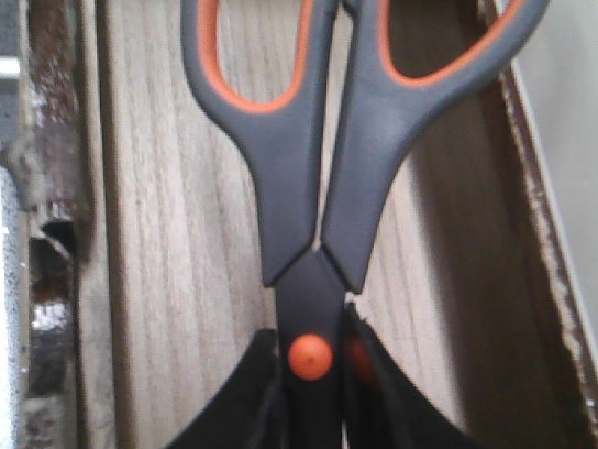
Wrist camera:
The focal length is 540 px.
- Taking depth into account, what's the distance between the scissors at (320, 146) and the spot at pixel (527, 140)? Answer in cm.
- roughly 9.1 centimeters
- Taking depth into account, what's the distance between the spot at pixel (431, 360) and the spot at pixel (335, 382)? Answer in cm.
- roughly 13.7 centimeters
- Taking depth into account, what's the distance between the spot at pixel (281, 380) and the spot at pixel (265, 380)? Answer in cm.
- roughly 1.3 centimeters
- Taking depth into account, what's the distance between the spot at pixel (387, 227) and the spot at pixel (34, 186)? Answer in cm.
- roughly 15.0 centimeters
- How far into the scene is the scissors at (320, 146), counting from the camera? Answer in cm.
- roughly 10.1 centimeters
